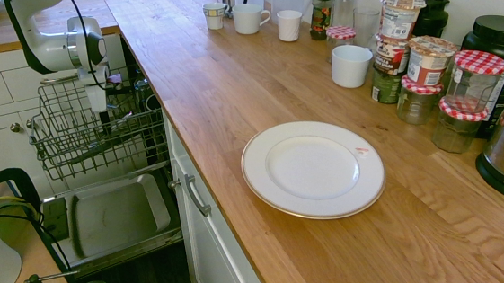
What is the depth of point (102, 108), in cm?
96.9
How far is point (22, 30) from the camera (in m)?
0.791
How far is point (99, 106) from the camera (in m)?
0.964
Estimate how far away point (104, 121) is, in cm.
106.4
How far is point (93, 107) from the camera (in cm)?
96.0
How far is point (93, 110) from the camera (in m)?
0.963
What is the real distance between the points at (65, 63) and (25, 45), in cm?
9.1
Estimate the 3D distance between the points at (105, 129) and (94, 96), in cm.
15.9
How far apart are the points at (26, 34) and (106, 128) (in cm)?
36.5
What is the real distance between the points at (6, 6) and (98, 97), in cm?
30.5
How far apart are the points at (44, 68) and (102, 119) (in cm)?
23.3
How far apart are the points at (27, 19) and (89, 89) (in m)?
0.240
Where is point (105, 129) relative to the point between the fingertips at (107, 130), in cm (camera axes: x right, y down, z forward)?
0.1, -0.4, -1.4
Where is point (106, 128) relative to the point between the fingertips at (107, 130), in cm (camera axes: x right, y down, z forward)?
0.4, -0.9, -1.6
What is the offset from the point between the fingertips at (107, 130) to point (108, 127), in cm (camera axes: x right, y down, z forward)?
0.9, -1.2, -1.5
